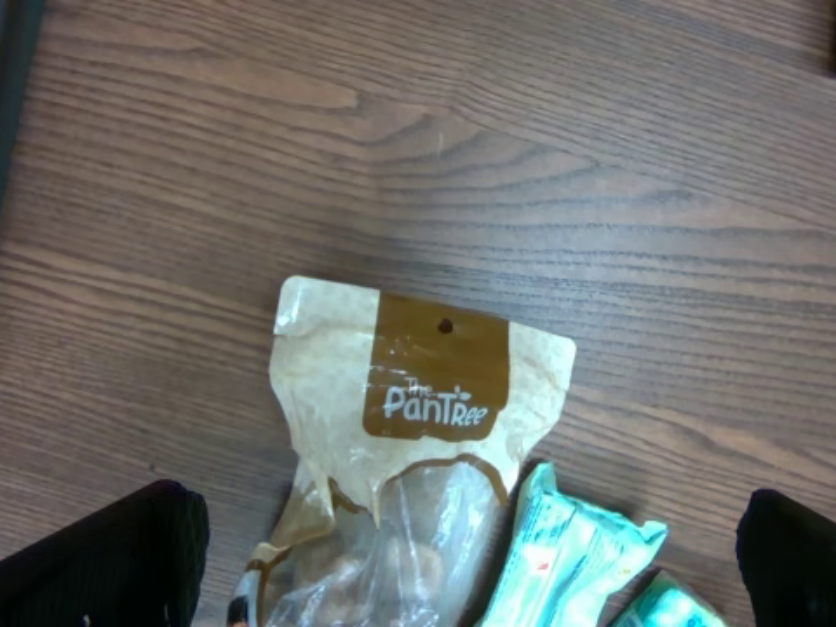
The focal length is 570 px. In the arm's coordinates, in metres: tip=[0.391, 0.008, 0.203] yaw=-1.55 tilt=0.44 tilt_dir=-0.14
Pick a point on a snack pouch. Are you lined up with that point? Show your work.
Snack pouch: pixel (420, 385)
Where the gripper would land: (438, 384)
Gap right in the image ≈ -0.008 m
Gap up in the image ≈ -0.001 m
Image right, in the arm's axes = (cos(yaw), sin(yaw)) = (cos(-1.55), sin(-1.55)) = (0.021, -1.000)
Image up, in the arm's axes = (-sin(yaw), cos(yaw)) = (1.000, 0.021)
Move = gap right * image right + gap up * image up = -0.008 * (0.021, -1.000) + (-0.001) * (1.000, 0.021) = (-0.001, 0.008) m
Target = tip + move = (0.391, 0.008) + (-0.001, 0.008) = (0.390, 0.016) m
Length of the move = sqrt((-0.001)^2 + 0.008^2) = 0.008 m
Lined up (within 0.02 m)? 0.008 < 0.02, so yes
